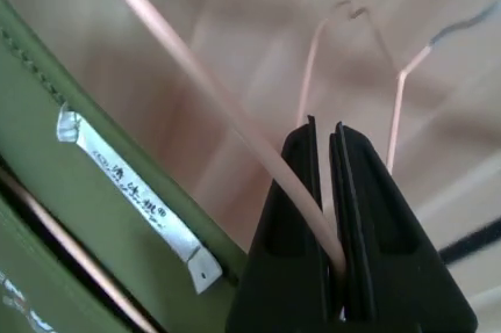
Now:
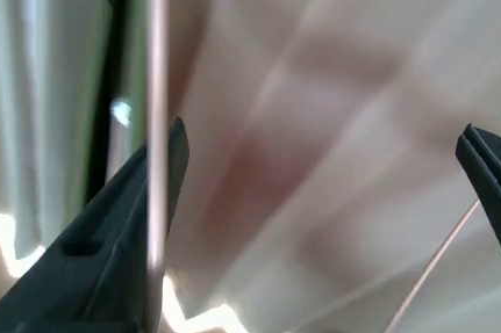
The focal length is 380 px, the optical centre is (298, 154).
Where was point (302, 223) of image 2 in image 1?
[244, 162]
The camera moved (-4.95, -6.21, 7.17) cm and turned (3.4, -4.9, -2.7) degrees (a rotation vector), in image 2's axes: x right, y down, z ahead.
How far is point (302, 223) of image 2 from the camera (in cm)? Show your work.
Match in image 1: (244, 162)
Lens distortion: small
Corrected for the turn = (244, 162) rotated by (-3.4, 4.9, 2.7) degrees = (276, 183)
Shift in y = 183 - 223 = -40 px
Pixels from centre = 183 - 154 = 29 px
Depth = (focal length * move down - pixels from centre * move ahead) / shift = (380 * (-6.21) - 29 * 7.17) / (-40) = (-2359.8 - 207.93) / (-40) = -2567.73 / (-40) = 64.2 cm
